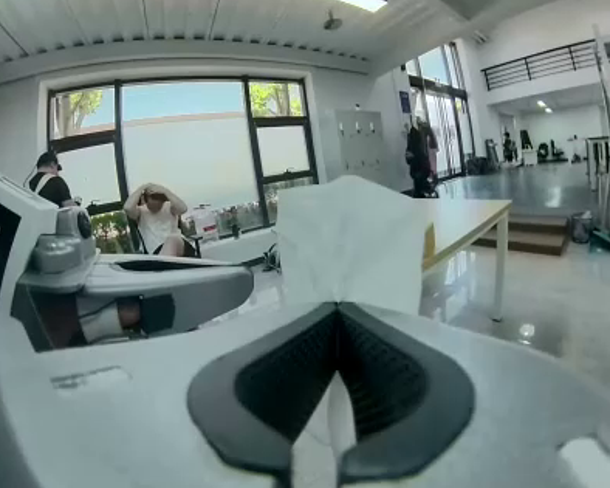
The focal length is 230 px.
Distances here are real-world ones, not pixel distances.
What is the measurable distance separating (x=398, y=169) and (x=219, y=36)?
347.6cm

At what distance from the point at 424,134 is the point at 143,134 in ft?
13.174

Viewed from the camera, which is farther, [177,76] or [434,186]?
[434,186]

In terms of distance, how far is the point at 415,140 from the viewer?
3.160m

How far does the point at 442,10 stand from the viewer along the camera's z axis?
1.380m

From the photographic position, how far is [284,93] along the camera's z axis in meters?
2.897

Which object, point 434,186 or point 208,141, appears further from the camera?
point 434,186

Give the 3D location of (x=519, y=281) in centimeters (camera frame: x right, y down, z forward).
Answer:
(161.0, 38.3, 140.2)

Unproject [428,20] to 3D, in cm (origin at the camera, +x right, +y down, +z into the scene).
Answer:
(147.5, -270.1, 179.1)

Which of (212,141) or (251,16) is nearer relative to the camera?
(251,16)

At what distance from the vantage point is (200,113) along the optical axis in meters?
2.545

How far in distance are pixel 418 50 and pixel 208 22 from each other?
2.699m

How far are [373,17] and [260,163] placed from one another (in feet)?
7.686

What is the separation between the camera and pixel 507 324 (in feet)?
3.619

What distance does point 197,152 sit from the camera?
2654mm

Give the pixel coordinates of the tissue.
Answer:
(352, 239)

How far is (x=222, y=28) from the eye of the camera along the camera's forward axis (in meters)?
1.840

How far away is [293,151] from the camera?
316.3cm
